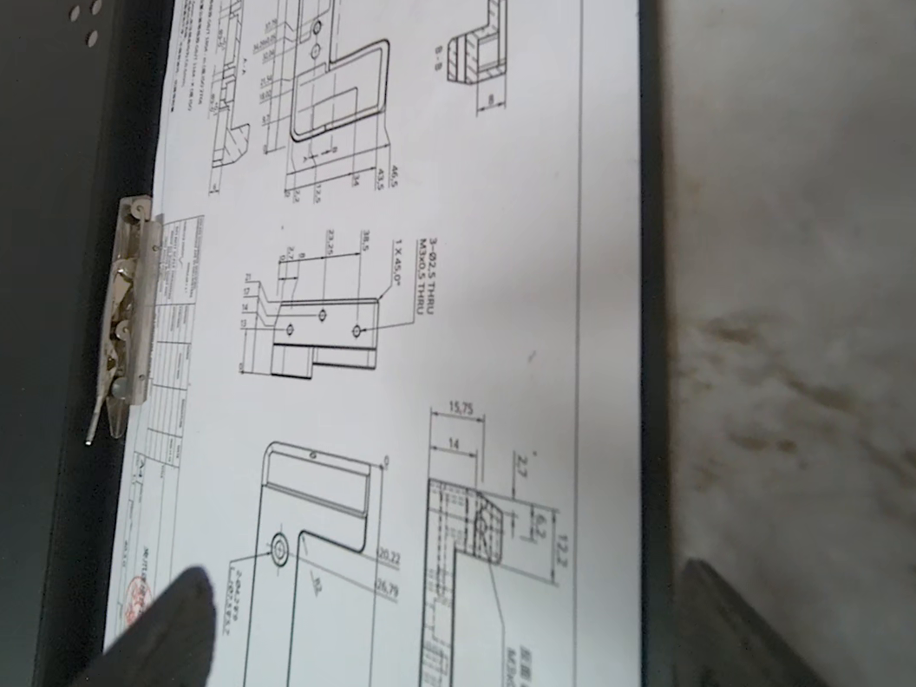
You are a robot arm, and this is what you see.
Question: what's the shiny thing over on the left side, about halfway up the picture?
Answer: it's a metal clip, like the kind on a clipboard.

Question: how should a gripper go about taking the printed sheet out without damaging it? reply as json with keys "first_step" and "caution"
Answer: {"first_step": "open the clip so the sheet is loose", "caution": "slide the paper out gently by an edge so it doesn't tear or crease"}

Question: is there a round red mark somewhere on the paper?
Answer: yes, there is

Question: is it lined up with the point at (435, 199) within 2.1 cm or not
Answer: no

